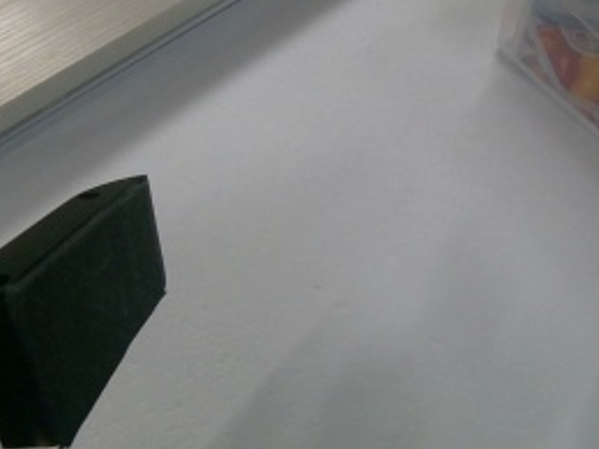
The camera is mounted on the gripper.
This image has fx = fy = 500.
Prompt: Quick one: depth of the spot at pixel <28, 387>?
Response: 67 millimeters

Prompt: distance from camera to the spot at pixel <171, 369>?
Response: 143 millimeters

Prompt: Need the camera-distance difference: the spot at pixel <491, 54> minus the spot at pixel <236, 194>.
Response: 31 millimeters

Prompt: how far away is the spot at pixel <441, 337> from the camera in this shot
Response: 139 millimeters

Prompt: If I'm looking through this camera, how far away is the spot at pixel <109, 63>?
Response: 216 millimeters

Prompt: In this image, is the spot at pixel <349, 233> over 86 millimeters away from the camera?
Response: yes

